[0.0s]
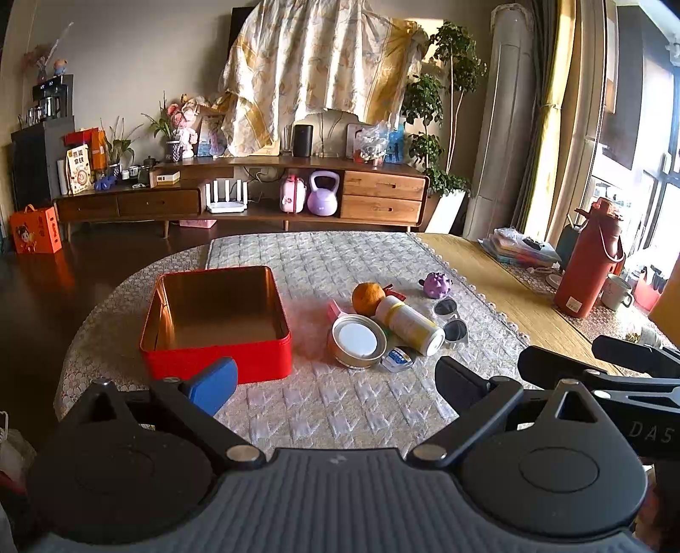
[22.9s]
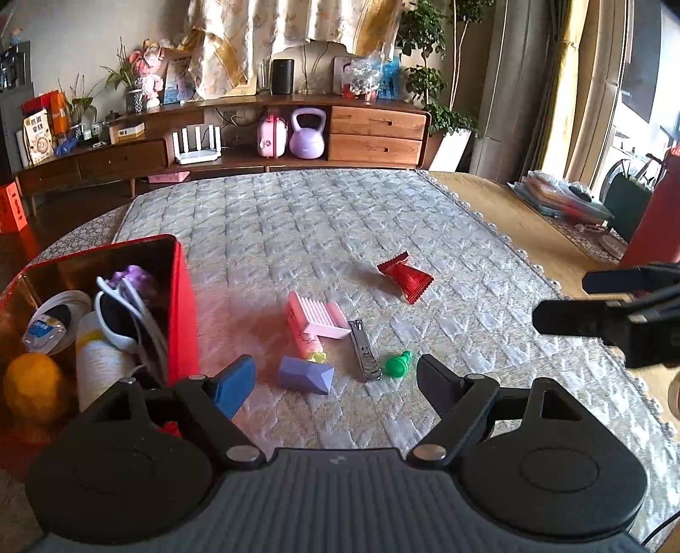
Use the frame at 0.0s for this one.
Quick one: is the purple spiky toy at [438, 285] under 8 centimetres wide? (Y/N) Y
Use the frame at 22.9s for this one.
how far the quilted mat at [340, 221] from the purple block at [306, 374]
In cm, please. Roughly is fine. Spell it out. twenty-four centimetres
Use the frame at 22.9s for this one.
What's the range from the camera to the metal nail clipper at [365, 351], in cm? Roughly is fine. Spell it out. twenty-four centimetres
